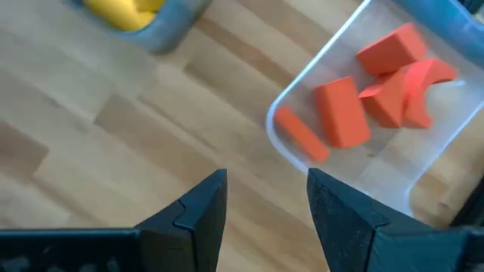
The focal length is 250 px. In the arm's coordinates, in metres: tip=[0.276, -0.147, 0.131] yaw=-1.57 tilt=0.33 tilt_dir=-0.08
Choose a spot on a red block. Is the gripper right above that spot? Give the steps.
Red block: at (398, 49)
Spot straight below the gripper: (252, 150)
Error right in the picture ≈ 0.115 m
Error up in the picture ≈ 0.087 m
Picture right, in the arm's axes = (cos(yaw), sin(yaw)) = (cos(-1.57), sin(-1.57)) = (0.001, -1.000)
Picture up, in the arm's axes = (-sin(yaw), cos(yaw)) = (1.000, 0.001)
Move = error right × picture right + error up × picture up = 0.115 × (0.001, -1.000) + 0.087 × (1.000, 0.001) = (0.087, -0.115) m
New position = tip + move = (0.276, -0.147) + (0.087, -0.115) = (0.363, -0.262) m
Distance to move = √(0.087² + (-0.115)²) = 0.144 m
Lined up (within 0.02 m)? 0.144 ≥ 0.02, so no
